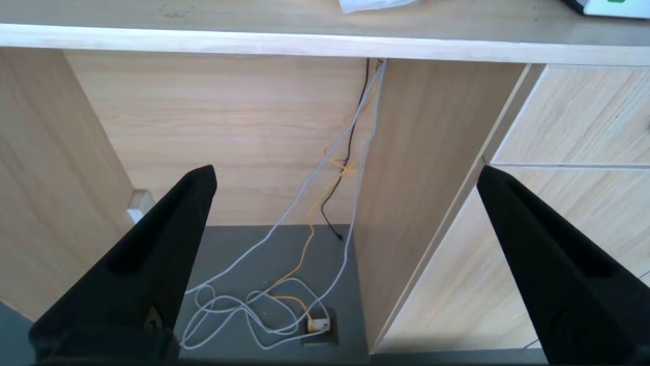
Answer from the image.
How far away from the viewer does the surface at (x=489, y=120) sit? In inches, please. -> Close to 15.9in.
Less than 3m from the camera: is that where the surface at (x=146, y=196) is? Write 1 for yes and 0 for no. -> 1
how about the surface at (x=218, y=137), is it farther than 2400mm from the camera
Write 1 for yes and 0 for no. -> 0
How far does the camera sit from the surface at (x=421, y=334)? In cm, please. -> It's roughly 86.4cm from the lens.
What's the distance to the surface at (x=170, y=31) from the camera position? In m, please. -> Approximately 0.264m.
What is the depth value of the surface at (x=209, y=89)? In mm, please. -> About 898mm from the camera.
